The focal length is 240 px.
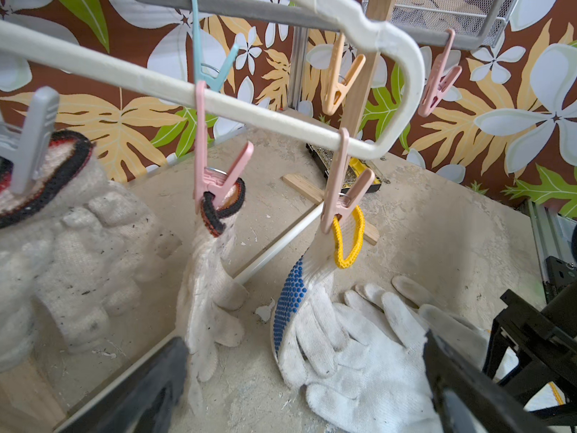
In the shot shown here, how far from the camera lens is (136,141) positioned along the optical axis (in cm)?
46.9

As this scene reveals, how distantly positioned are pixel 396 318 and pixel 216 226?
0.265 meters

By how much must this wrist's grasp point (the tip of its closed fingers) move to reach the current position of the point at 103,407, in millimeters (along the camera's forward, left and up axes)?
(-29, 55, 3)

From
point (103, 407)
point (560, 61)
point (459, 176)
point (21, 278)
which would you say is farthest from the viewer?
point (459, 176)

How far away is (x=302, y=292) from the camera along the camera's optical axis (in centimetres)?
19.8

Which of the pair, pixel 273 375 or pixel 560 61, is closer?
pixel 273 375

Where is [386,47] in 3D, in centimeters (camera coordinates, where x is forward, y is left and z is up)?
(12.1, -5.1, 8.2)

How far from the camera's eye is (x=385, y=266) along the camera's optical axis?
1.296 feet

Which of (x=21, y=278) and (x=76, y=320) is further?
(x=76, y=320)

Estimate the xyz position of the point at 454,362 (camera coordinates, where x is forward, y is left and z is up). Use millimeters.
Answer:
(74, -54, -44)

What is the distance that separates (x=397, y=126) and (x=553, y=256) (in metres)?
0.553

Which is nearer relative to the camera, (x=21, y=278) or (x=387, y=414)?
(x=21, y=278)

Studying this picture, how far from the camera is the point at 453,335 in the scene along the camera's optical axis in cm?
29.1

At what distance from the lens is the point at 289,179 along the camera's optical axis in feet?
1.659

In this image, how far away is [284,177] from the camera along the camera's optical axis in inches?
20.13

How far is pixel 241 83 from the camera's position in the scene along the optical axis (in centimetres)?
61.6

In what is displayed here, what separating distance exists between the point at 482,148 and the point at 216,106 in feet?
2.333

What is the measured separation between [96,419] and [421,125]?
2.524ft

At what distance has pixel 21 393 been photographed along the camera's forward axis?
252mm

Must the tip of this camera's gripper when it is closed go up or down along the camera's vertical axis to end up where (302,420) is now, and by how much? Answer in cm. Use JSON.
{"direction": "down", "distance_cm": 14.8}

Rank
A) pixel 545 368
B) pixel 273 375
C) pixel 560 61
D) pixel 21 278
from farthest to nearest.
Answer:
pixel 560 61 → pixel 273 375 → pixel 545 368 → pixel 21 278

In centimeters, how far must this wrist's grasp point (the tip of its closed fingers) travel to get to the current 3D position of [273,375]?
21.9

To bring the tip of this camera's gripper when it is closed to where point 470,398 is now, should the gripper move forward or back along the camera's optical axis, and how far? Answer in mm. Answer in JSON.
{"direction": "back", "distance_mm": 29}

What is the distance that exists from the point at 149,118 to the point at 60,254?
35.7 centimetres

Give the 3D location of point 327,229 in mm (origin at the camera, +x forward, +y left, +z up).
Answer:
(180, -30, -9)

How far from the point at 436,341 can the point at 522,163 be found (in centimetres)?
71.8

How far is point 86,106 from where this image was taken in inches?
15.14
